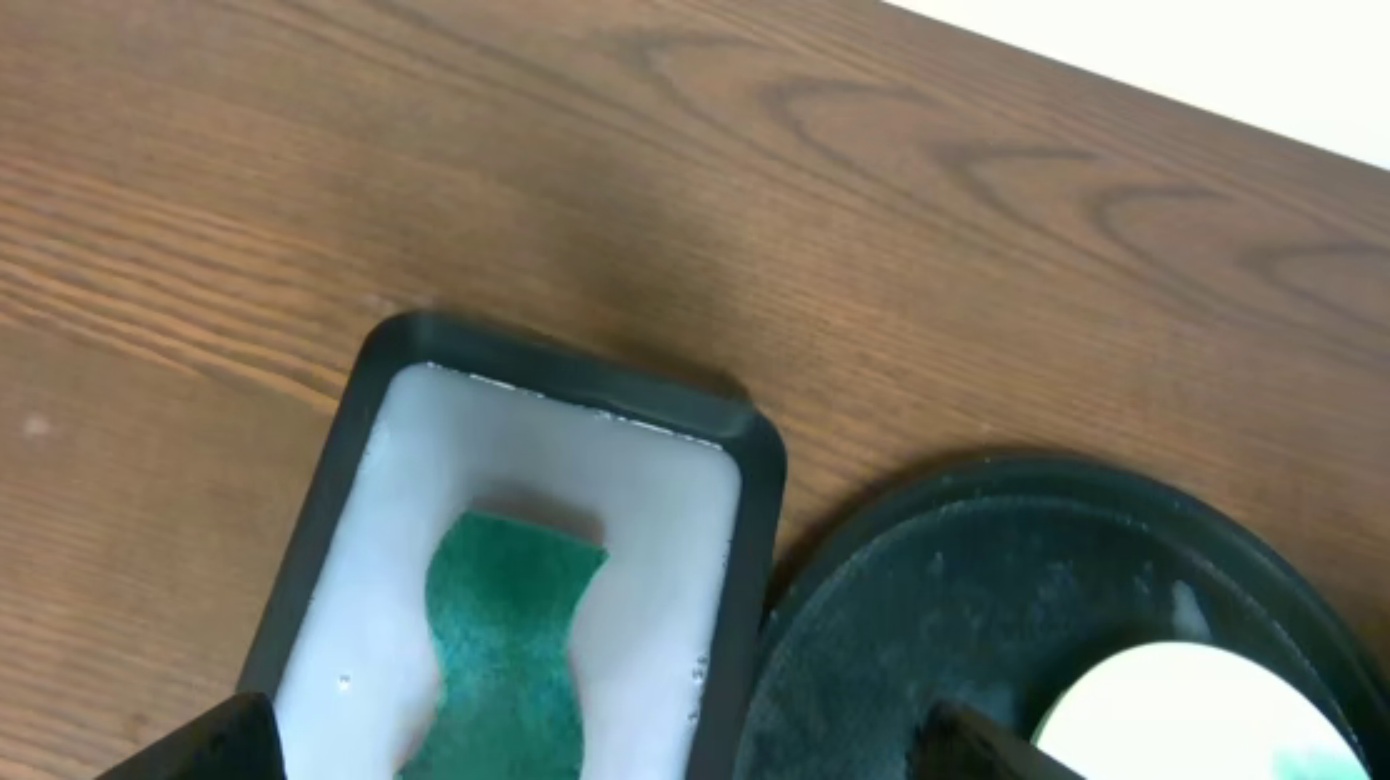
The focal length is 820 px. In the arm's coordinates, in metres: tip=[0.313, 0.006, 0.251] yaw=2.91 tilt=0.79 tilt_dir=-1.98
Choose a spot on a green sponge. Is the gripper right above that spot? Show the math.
Green sponge: pixel (496, 766)
Where the gripper would land: (487, 726)
Gap right in the image ≈ 0.003 m
Gap up in the image ≈ -0.015 m
Image right, in the arm's axes = (cos(yaw), sin(yaw)) = (cos(2.91), sin(2.91)) = (-0.973, 0.230)
Image up, in the arm's axes = (-sin(yaw), cos(yaw)) = (-0.230, -0.973)
Move = gap right × image right + gap up × image up = 0.003 × (-0.973, 0.230) + (-0.015) × (-0.230, -0.973) = (0.001, 0.015) m
Goal = tip + move = (0.313, 0.006) + (0.001, 0.015) = (0.314, 0.021) m
Distance to move = √(0.001² + 0.015²) = 0.015 m
Lined up (within 0.02 m)? 0.015 < 0.02, so yes
